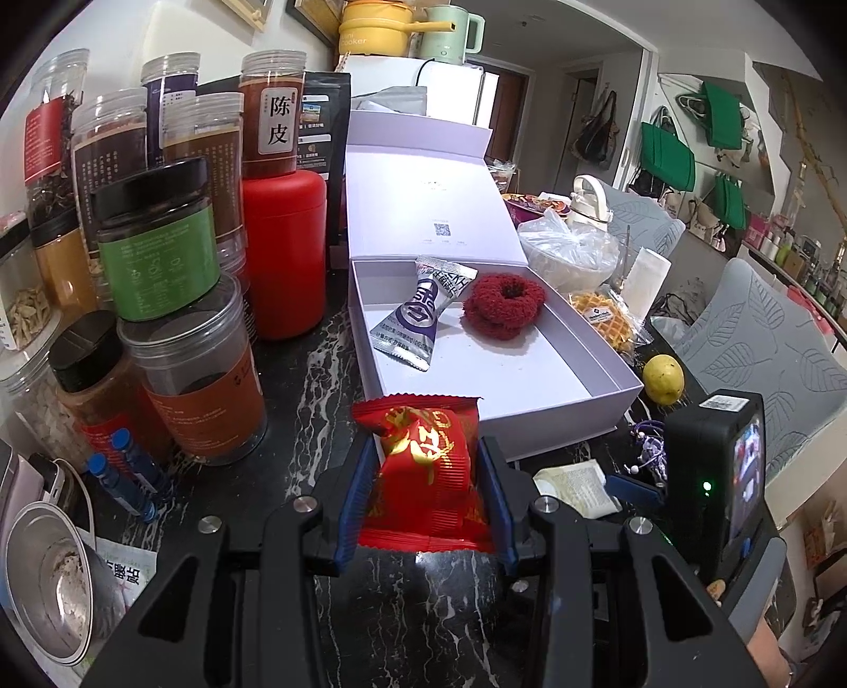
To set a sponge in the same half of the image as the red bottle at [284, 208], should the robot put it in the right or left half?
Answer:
left
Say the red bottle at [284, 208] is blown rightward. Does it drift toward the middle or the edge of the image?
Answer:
the middle
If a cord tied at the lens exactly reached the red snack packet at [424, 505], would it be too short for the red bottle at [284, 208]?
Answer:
yes
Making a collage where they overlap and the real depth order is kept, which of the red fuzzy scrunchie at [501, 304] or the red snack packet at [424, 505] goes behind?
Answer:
the red fuzzy scrunchie
